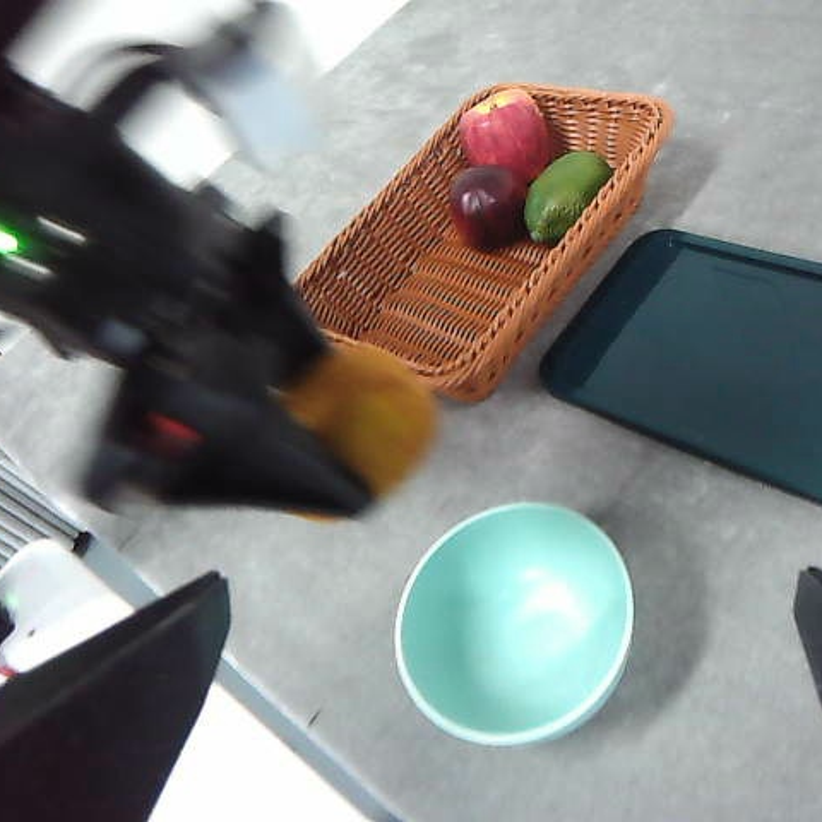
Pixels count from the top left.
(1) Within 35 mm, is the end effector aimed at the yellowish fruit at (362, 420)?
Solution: nope
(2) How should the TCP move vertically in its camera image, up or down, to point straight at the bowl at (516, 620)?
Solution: down
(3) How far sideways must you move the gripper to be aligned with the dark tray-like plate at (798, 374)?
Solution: right 171 mm
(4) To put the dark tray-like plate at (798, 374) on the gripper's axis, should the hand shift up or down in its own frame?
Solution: down
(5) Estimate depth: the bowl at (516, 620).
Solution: around 423 mm
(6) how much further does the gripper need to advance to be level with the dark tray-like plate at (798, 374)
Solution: around 335 mm
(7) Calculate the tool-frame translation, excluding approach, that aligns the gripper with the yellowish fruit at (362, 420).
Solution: left 56 mm, down 35 mm
